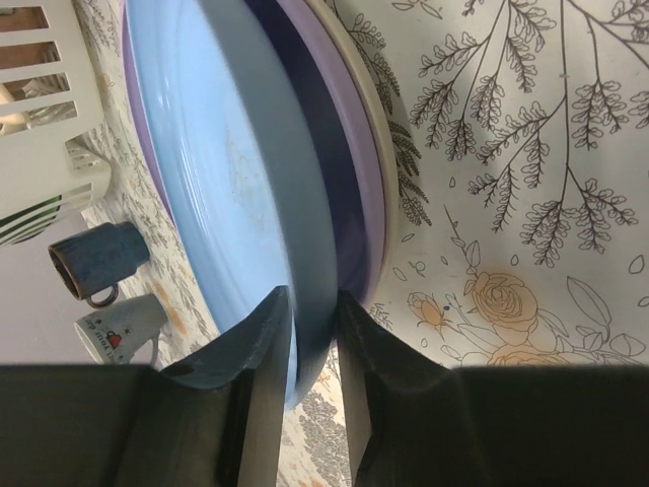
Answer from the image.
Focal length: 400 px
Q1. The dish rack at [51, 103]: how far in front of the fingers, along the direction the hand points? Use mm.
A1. Projected onto the approach axis, the distance from the fingertips to the dish rack at [51, 103] comes to 193 millimetres.

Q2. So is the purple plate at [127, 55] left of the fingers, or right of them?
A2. The lateral correction needed for the purple plate at [127, 55] is to the left.

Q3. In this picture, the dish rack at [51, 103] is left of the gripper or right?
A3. Aligning the TCP with the dish rack at [51, 103] requires a shift to the left.

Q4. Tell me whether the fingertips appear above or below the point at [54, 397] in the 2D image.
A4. The fingertips appear above the point at [54, 397] in the 2D image.

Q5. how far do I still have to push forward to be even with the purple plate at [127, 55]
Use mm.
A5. Along the tool axis, the purple plate at [127, 55] sits beyond the tool tip by 137 millimetres.

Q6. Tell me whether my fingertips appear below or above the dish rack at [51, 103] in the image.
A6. In the image, the fingertips are below the dish rack at [51, 103].

